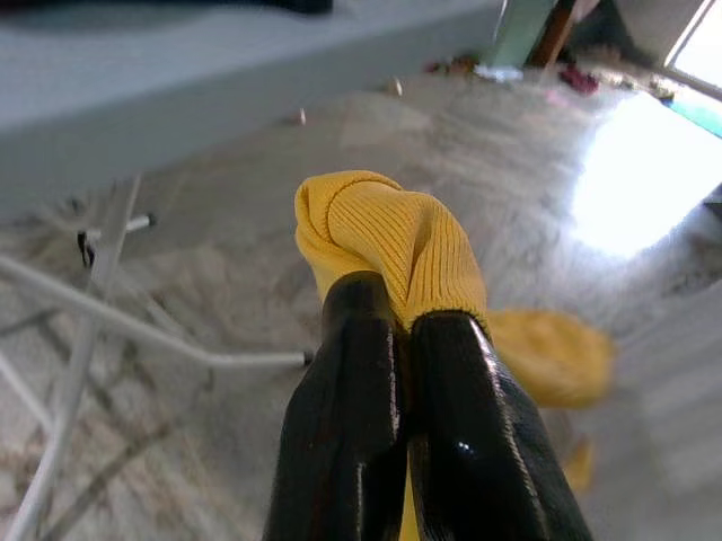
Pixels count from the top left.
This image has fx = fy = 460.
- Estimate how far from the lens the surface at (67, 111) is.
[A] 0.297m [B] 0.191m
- B
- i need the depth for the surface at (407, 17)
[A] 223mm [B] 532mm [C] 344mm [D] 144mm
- C
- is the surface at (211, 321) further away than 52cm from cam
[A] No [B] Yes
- B
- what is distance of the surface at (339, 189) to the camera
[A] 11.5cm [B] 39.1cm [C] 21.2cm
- A
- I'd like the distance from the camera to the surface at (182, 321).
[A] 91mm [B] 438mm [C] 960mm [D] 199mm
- C
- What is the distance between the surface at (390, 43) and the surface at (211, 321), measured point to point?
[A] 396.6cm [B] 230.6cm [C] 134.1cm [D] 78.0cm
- D
